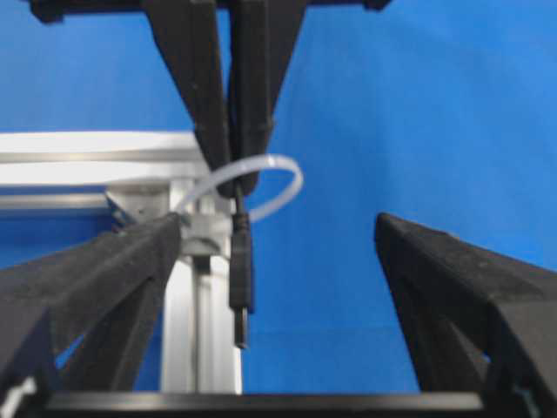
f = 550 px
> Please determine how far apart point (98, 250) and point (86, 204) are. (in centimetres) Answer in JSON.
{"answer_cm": 16.5}
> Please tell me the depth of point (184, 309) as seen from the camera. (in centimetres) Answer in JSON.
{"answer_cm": 22.1}
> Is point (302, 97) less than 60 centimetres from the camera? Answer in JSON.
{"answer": true}
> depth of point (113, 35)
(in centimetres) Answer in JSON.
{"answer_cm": 34.2}
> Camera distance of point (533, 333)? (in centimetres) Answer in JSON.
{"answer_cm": 7.6}
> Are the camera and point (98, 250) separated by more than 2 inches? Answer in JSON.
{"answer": true}
